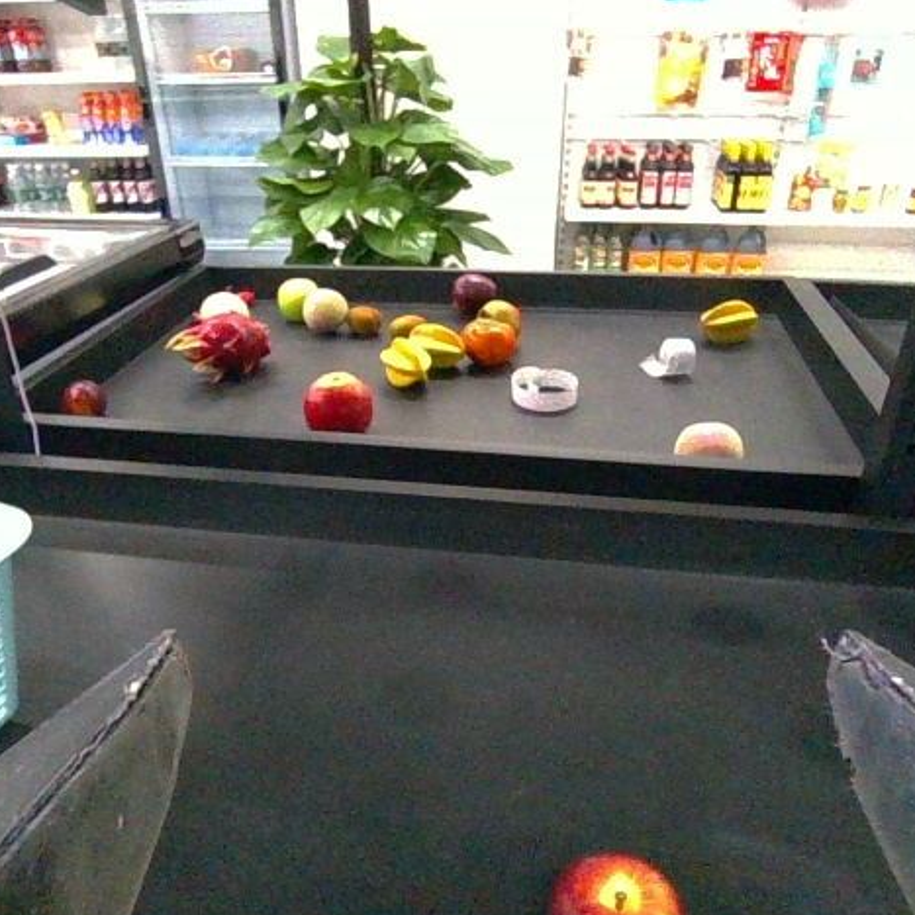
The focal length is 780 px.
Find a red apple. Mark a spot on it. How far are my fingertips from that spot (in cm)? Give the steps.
Where the fingertips would meet: pixel (489, 651), depth ≈ 10.0 cm
Red apple: pixel (337, 398), depth ≈ 106.8 cm
Ahead = object depth - fingertip depth = 106.8 - 10.0 = 96.8 cm
Right of the fingertips ≈ -13.2 cm
Down from the fingertips ≈ -12.9 cm
Distance = √(ahead² + right² + down²) = √(96.8² + (-13.2)² + (-12.9)²) = 98.5 cm
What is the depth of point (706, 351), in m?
1.309
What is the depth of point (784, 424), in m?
1.082
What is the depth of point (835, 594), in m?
0.760
